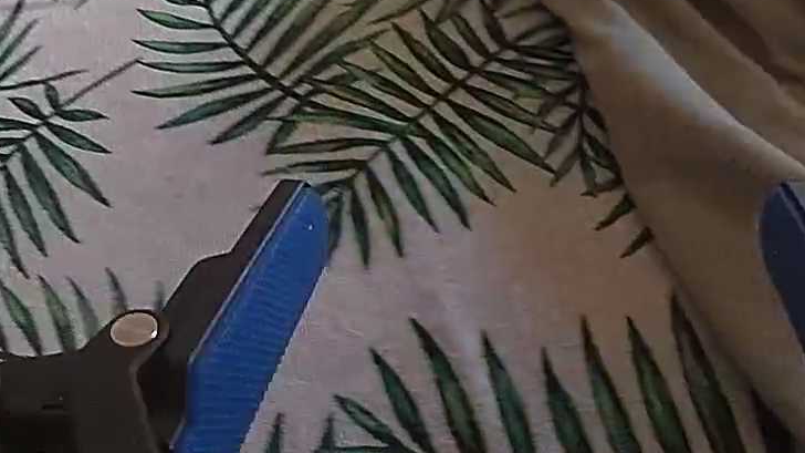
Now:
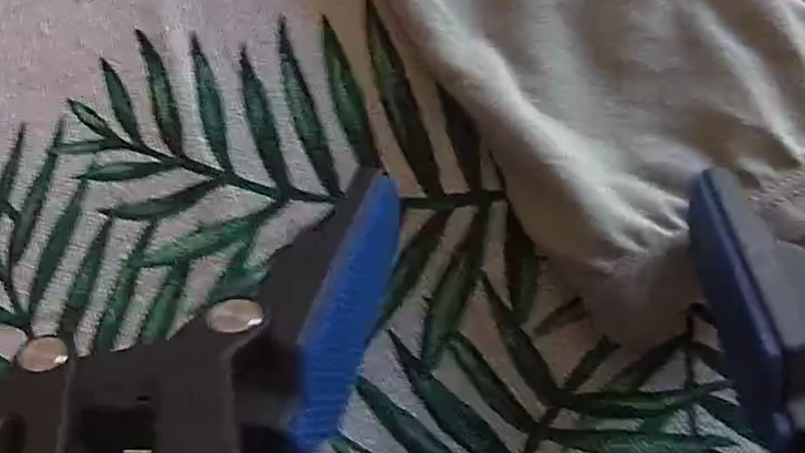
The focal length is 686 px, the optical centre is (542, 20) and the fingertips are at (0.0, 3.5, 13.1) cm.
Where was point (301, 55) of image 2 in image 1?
[610, 365]
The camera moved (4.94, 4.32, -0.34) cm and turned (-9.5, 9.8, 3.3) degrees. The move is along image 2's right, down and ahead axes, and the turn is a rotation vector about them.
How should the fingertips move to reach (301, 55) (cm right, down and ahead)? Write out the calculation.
Match in image 1: (610, 365)
Lens distortion: too large to triangulate
Depth ~ 15.1 cm
Right of the camera ~ -5.6 cm
Down from the camera ~ 0.8 cm
From the fingertips = (right, down, depth) - fingertips = (-5.6, 0.8, 15.1) - (0.0, 3.5, 13.1) = (-5.6, -2.7, 2.0) cm
Between the fingers? no
